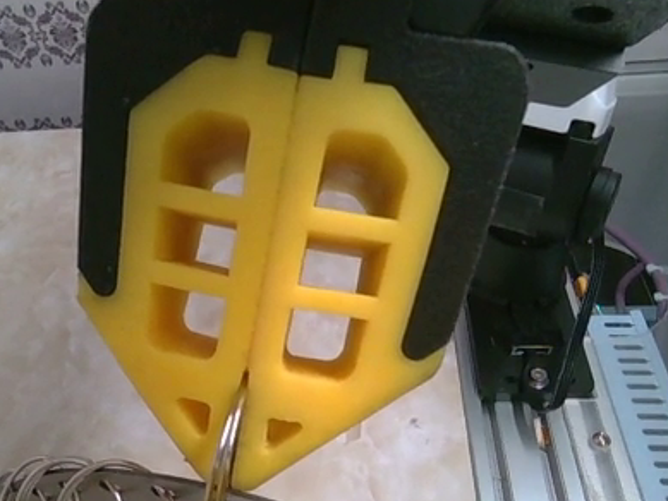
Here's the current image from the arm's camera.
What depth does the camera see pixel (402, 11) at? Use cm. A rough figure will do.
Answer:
8
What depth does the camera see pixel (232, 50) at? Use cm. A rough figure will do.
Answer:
8
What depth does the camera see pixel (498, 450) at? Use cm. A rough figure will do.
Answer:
42
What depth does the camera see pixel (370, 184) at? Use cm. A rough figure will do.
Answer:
9
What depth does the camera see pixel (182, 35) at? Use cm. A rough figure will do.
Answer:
8
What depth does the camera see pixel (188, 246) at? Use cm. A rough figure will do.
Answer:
10
